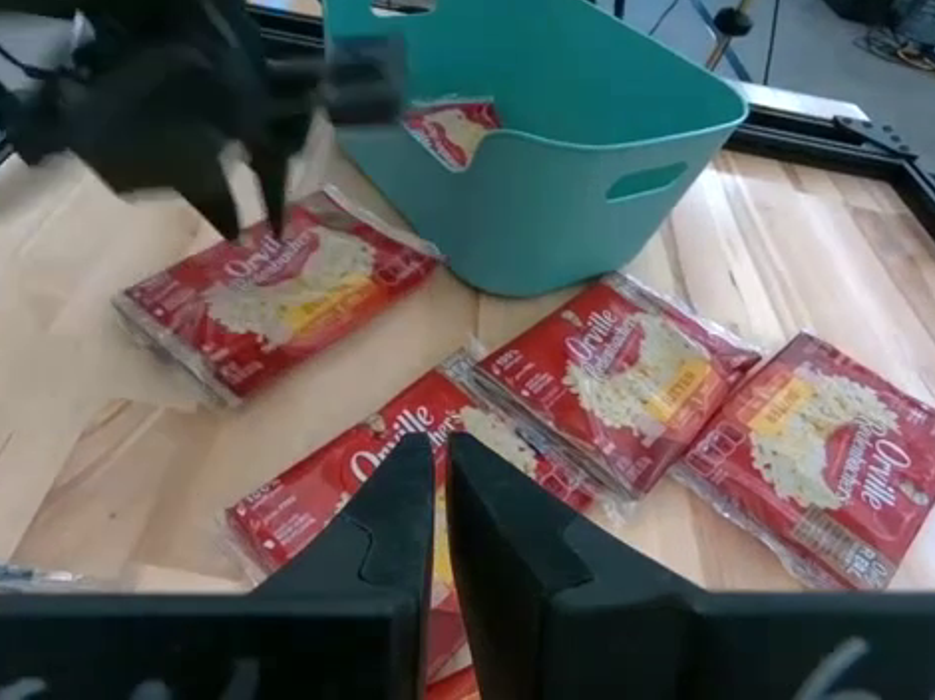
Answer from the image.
Which vertical edge of the frame is not the closest one to the popcorn bag at (822, 460), left or right? Return JSON.

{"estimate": "left"}

Which image half, left or right, should the arm drop a lid in so it is on the other side from the part of the teal basket at (619, 116)? Return JSON.

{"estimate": "left"}

